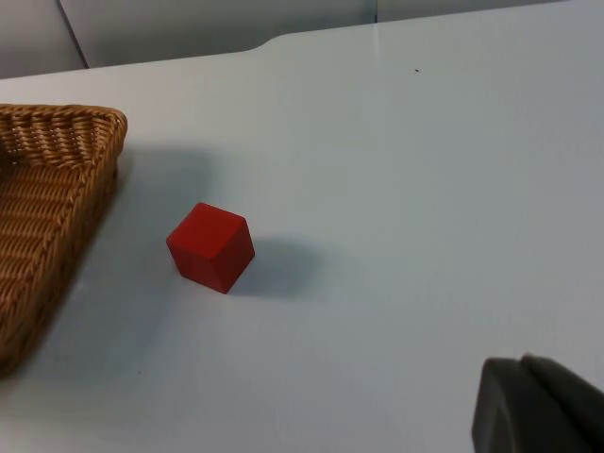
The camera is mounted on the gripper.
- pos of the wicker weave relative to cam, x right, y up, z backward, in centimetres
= (-25.0, 9.5, -60.3)
